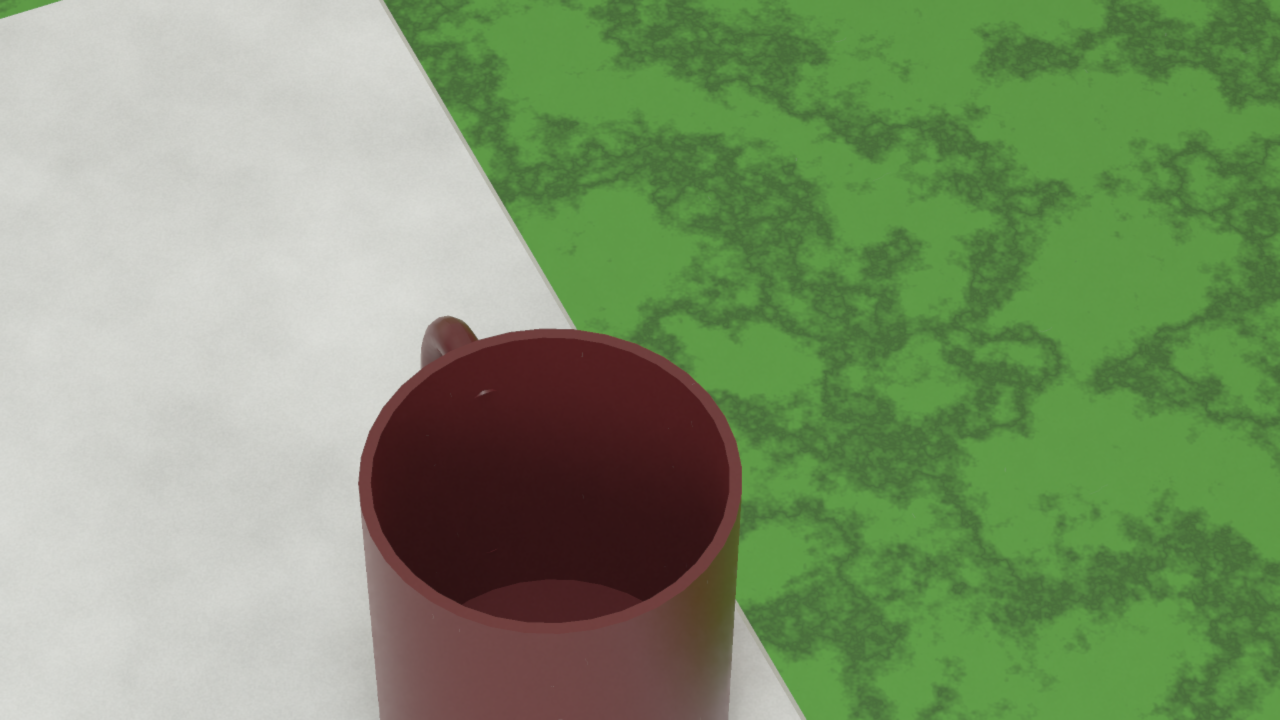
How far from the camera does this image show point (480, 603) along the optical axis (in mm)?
869

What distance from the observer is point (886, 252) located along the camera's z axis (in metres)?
1.907

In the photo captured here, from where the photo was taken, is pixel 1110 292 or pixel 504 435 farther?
pixel 1110 292

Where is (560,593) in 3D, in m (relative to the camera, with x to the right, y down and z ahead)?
(-0.022, 0.063, 0.872)

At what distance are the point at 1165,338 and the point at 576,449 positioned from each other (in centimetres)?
108.7

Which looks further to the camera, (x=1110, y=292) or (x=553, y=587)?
(x=1110, y=292)

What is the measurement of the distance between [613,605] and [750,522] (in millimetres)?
913

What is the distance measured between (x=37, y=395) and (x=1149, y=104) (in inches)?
46.71

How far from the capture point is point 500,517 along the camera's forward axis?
84.8cm

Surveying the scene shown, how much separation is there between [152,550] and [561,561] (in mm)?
114

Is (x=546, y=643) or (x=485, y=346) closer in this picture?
(x=546, y=643)

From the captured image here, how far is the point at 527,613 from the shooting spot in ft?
2.845

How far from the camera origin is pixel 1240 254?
75.16 inches

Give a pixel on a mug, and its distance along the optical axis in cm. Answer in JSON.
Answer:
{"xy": [550, 533], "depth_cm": 85.8}

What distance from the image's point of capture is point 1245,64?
2.010 metres

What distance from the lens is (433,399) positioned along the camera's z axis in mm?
795

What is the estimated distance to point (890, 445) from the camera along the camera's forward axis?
1814 millimetres

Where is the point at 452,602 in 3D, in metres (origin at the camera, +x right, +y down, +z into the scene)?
(-0.043, 0.056, 0.744)
